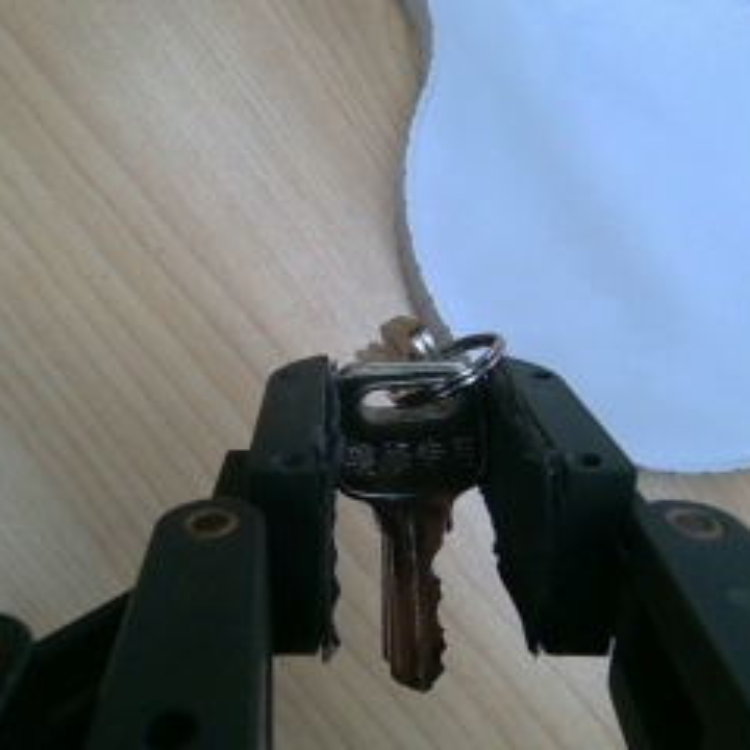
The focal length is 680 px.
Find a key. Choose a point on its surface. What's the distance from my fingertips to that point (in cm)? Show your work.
Where the fingertips would meet: at (405, 414), depth ≈ 11.2 cm
Key: at (410, 467), depth ≈ 10.0 cm
Ahead = object depth - fingertip depth = 10.0 - 11.2 = -1.2 cm
Right of the fingertips ≈ 0.0 cm
Down from the fingertips ≈ 0.7 cm
Total distance = sqrt(ahead^2 + right^2 + down^2) = sqrt((-1.2)^2 + 0.0^2 + 0.7^2) = 1.4 cm
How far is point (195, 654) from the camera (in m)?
0.054
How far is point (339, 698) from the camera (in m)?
0.194
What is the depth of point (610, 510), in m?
0.074
